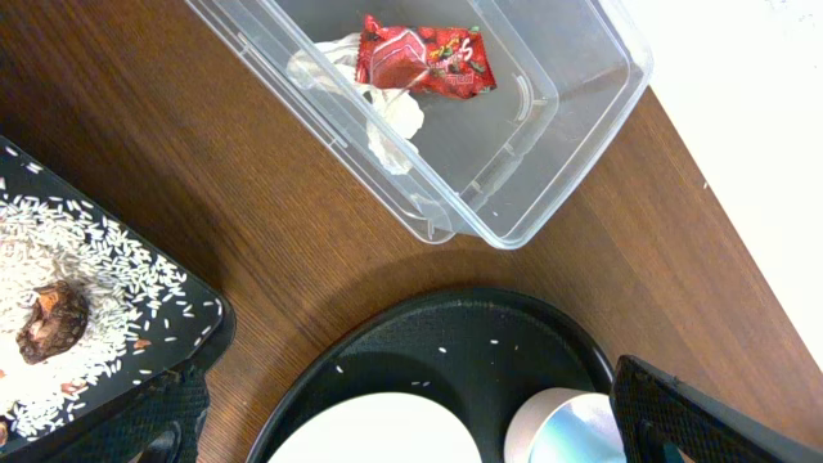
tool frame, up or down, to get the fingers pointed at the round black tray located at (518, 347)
down
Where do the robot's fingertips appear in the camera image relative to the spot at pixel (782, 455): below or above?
above
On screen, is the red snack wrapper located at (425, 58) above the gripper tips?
yes
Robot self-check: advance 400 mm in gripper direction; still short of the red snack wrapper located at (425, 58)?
no
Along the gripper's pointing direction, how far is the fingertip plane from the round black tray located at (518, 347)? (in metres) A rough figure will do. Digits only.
0.22
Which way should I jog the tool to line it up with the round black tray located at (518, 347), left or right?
right
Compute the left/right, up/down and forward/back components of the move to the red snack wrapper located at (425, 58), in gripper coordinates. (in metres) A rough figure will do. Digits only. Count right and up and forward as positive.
(0.01, 0.05, 0.26)
